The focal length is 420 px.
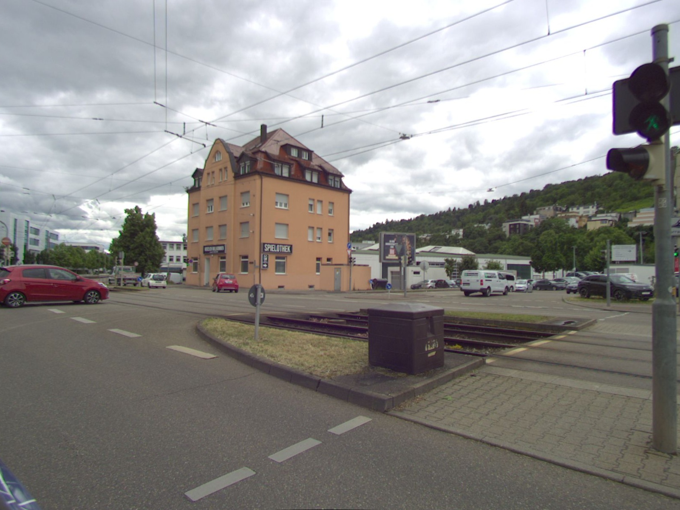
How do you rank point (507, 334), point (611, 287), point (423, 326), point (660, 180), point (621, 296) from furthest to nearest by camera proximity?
point (621, 296) > point (611, 287) > point (423, 326) > point (507, 334) > point (660, 180)

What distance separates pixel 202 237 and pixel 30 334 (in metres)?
42.1

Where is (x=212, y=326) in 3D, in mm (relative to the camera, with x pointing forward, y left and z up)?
(9848, 3004, -1623)

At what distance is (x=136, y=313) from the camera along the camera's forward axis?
13675 millimetres

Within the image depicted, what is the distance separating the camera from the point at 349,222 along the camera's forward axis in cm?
5316

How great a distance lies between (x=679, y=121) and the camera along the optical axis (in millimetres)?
3226

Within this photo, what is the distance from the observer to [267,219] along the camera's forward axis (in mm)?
44162

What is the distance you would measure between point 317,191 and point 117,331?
4083cm

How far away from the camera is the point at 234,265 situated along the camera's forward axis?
149ft

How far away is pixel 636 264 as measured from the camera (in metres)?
40.9

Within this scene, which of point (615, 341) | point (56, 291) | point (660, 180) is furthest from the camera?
point (56, 291)

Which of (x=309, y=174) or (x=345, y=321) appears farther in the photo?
(x=309, y=174)

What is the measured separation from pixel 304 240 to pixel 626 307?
32.0 m

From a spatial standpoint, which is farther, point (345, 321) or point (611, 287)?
point (611, 287)

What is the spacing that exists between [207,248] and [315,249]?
12485 mm

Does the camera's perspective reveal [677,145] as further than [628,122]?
No

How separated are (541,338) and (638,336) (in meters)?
2.06

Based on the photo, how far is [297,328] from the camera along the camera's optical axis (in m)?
12.2

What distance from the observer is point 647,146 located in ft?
10.8

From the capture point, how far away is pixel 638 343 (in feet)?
29.9

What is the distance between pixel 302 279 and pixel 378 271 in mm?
33211

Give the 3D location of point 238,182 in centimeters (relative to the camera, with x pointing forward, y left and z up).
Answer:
(4549, 1101, 766)

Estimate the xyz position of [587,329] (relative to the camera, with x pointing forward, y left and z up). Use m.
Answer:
(11.51, -6.61, -1.92)
